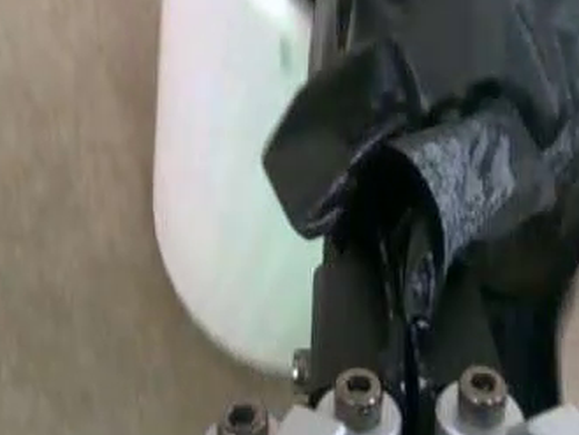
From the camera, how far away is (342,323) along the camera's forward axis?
0.111m

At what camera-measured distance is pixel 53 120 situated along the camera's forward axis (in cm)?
47.3

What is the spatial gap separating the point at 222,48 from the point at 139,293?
0.745 feet

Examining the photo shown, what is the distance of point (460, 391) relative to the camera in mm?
90

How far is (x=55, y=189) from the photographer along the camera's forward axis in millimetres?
449

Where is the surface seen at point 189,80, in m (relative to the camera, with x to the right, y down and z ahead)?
(-0.046, -0.049, 0.278)

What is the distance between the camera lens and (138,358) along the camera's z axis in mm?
411

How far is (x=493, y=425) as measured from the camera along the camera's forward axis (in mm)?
88

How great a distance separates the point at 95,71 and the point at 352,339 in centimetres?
44.7

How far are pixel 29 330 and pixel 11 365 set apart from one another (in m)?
0.021

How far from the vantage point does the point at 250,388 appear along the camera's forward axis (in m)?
0.423

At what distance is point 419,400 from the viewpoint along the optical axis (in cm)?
9.7

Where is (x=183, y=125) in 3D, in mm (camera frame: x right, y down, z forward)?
(-53, -35, 302)

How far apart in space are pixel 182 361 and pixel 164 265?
5.5 cm

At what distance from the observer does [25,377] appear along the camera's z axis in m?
0.387

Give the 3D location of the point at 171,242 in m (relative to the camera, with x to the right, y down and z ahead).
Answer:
(-0.076, 0.012, 0.386)
